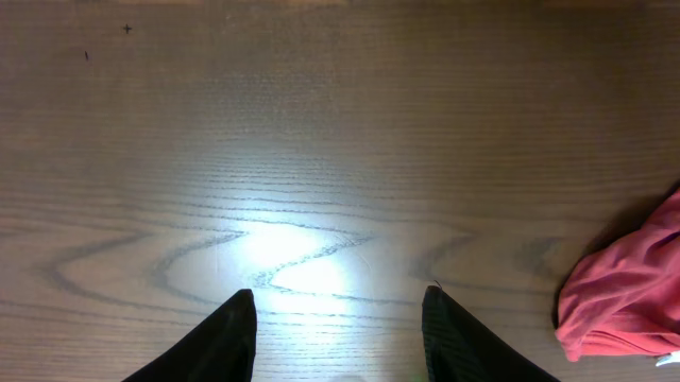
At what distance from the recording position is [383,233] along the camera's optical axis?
0.295m

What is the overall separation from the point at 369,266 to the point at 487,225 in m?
0.107

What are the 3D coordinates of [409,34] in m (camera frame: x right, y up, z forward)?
(0.053, 0.114, 0.252)

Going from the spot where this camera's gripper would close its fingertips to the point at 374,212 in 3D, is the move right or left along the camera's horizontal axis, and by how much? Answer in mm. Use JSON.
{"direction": "right", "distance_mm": 32}

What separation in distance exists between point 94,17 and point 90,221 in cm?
16.3

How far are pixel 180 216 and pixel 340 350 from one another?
19.2 cm

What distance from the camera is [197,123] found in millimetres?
270

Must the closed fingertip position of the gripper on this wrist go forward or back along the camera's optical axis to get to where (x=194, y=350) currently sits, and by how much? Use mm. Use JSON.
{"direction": "back", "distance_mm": 33}

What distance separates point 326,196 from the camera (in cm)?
28.6

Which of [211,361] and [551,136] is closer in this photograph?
[211,361]

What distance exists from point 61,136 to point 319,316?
0.263 meters

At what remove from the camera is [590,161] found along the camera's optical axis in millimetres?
277

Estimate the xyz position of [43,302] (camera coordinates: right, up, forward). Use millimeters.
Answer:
(-271, -105, 315)

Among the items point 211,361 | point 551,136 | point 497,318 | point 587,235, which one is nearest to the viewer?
point 211,361

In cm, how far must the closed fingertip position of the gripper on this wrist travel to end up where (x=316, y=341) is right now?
25.5

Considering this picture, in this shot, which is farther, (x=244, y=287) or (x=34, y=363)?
(x=34, y=363)

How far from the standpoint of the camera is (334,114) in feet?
0.878

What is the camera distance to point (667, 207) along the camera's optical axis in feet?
0.913

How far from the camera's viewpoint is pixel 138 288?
0.310m

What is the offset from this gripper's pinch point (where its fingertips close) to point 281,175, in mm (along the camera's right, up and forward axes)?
(-45, 46, 186)

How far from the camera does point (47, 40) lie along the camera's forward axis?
254 millimetres

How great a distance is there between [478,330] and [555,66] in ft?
0.864

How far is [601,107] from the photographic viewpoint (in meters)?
0.266

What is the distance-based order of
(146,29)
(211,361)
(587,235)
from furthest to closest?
(587,235)
(146,29)
(211,361)

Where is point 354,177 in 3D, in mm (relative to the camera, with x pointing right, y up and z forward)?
(14, 10, 281)

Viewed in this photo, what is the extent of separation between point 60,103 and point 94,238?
11.4cm

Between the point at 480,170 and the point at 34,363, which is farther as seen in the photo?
the point at 34,363
